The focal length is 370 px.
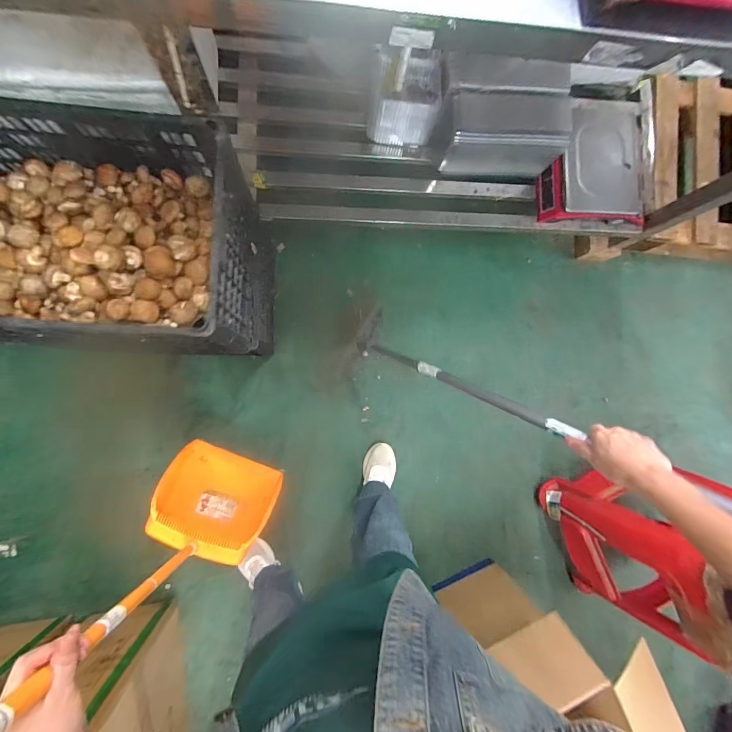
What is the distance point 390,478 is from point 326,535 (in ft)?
0.872

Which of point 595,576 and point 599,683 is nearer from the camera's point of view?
point 599,683

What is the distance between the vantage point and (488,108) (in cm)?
98.3

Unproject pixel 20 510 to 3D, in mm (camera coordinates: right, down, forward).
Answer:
(-1088, 455, 1153)

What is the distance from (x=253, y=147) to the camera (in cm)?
104.3

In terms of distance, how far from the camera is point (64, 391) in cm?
113.5

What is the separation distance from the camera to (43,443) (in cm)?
114.3

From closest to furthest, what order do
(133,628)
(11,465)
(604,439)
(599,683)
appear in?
(604,439), (599,683), (133,628), (11,465)

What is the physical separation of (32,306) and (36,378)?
557 mm

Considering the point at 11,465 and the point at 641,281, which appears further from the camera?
the point at 641,281

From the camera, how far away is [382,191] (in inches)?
44.44

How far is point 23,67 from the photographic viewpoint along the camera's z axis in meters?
0.645

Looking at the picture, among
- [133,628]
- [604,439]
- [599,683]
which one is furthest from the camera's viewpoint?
[133,628]

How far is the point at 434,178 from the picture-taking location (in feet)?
3.568

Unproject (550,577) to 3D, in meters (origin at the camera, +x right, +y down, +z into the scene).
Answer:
(0.655, 0.752, 1.302)

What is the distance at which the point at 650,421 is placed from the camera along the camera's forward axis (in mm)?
1288

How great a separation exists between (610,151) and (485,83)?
44.9 centimetres

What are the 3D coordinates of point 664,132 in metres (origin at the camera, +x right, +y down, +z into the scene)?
(1.042, -0.816, 1.275)

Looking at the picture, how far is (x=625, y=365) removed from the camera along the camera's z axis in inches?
51.27

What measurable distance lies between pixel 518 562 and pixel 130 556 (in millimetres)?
1290

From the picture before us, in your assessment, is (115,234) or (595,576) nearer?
(115,234)

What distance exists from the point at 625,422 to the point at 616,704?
0.857 metres

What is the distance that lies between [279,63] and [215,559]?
137.1cm
